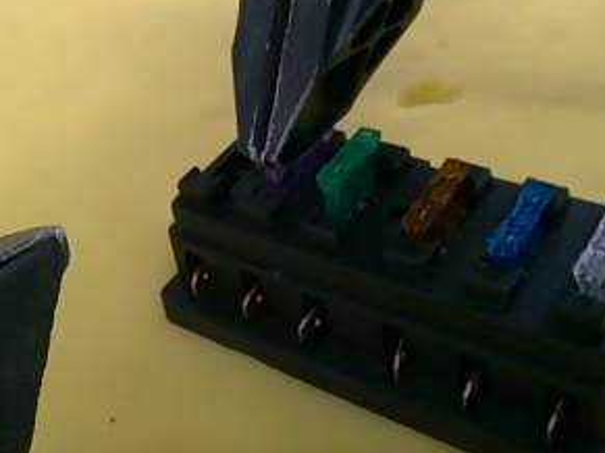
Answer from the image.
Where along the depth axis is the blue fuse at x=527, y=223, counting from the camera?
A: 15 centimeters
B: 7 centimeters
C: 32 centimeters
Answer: A
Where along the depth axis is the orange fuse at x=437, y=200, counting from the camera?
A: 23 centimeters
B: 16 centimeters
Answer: B
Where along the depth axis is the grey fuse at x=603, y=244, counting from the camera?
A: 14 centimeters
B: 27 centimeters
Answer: A
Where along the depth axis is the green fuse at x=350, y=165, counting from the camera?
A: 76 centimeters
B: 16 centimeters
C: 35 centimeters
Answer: B
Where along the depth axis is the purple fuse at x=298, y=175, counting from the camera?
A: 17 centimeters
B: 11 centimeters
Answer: A
